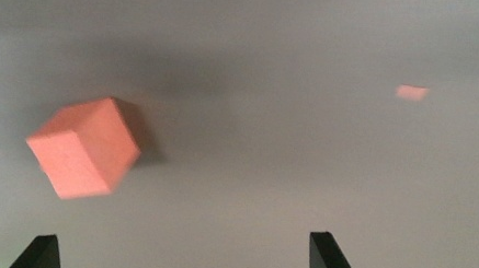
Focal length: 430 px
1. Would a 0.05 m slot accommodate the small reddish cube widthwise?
no
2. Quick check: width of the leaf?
I don't see any leaf in this image.
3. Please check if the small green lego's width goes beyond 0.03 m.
I don't see the small green lego anywhere in the frame.
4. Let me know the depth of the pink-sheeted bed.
I can't find the pink-sheeted bed in this picture.
